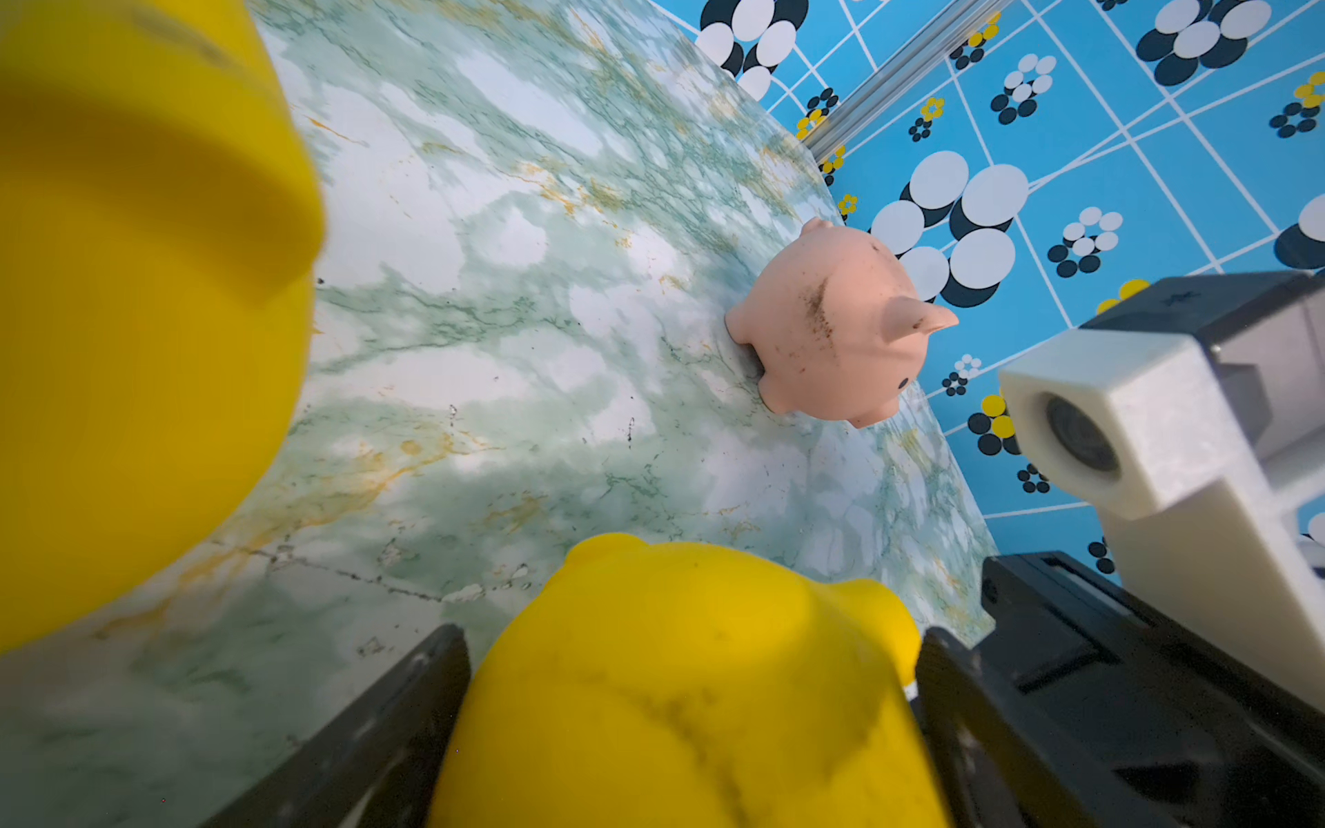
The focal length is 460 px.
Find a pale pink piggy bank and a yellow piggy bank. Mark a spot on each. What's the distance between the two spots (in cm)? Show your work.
Pale pink piggy bank: pixel (835, 320), depth: about 26.0 cm
Yellow piggy bank: pixel (687, 691), depth: about 7.3 cm
Offset in the image plane: about 11.7 cm
Depth offset = 26.0 - 7.3 = 18.7 cm
Straight-line distance = sqrt(offset in the image plane^2 + depth offset^2) = sqrt(11.7^2 + 18.7^2) = 22.1 cm
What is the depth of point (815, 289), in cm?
26.8
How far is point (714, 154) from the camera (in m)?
0.439
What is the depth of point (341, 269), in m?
0.144
